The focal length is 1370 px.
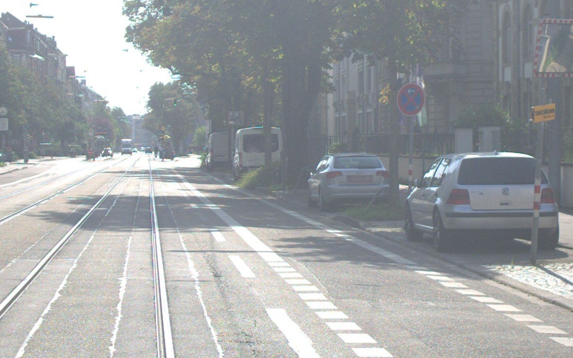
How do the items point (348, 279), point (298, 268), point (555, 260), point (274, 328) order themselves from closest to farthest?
point (274, 328)
point (348, 279)
point (298, 268)
point (555, 260)

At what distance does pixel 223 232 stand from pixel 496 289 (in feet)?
28.0

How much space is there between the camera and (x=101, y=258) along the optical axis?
17532 millimetres

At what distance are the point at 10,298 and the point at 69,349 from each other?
336cm

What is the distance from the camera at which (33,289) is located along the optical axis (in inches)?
559

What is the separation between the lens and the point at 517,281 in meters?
15.8

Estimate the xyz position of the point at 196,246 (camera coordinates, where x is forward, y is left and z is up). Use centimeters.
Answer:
(1968, 129, -97)

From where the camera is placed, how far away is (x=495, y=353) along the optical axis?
10.2 m

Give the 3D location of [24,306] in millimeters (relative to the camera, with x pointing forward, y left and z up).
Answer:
(12396, 2390, -1157)

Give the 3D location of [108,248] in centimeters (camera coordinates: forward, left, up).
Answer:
(1895, 247, -97)

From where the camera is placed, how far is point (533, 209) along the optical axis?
18998 mm

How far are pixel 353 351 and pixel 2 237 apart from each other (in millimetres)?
12137

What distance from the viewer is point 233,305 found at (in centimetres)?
1267

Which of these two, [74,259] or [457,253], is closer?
[74,259]

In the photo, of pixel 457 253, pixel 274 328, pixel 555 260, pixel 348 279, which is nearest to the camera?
pixel 274 328

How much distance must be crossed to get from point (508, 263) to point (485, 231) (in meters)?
1.44

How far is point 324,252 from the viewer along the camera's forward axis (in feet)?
61.3

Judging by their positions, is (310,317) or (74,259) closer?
(310,317)

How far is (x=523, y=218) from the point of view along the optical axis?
62.6ft

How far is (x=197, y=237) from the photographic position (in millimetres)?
21690

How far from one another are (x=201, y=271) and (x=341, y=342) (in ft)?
18.1

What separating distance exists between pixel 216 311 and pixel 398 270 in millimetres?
4608

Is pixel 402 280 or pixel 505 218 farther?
pixel 505 218
